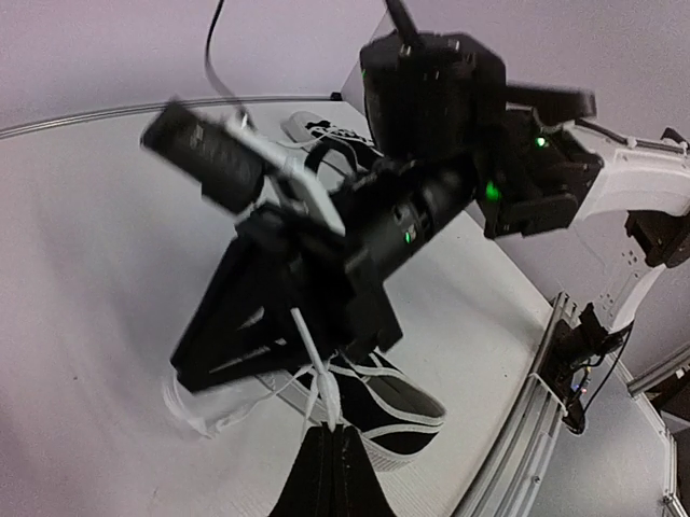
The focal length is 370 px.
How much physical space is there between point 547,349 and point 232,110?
0.72m

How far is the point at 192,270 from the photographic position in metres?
0.38

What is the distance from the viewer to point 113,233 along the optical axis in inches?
14.16

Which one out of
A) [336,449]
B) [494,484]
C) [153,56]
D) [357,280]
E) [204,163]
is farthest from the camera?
[153,56]

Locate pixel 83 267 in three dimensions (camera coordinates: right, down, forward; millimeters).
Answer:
(-259, 16, 317)

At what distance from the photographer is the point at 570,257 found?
0.68 metres

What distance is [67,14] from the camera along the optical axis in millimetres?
334

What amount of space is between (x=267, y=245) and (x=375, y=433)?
21.5 centimetres

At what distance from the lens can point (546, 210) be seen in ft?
0.63

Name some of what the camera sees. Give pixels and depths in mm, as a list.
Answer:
- shoe [401, 407]: 294 mm

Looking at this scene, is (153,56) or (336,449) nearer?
(336,449)

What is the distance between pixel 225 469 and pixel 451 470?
24.9 centimetres

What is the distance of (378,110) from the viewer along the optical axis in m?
0.17

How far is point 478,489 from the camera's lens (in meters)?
0.34

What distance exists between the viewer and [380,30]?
0.80 m

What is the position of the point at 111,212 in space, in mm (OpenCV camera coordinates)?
(-263, -46, 375)

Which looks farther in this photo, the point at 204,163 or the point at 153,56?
the point at 153,56

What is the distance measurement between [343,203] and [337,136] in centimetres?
45.1
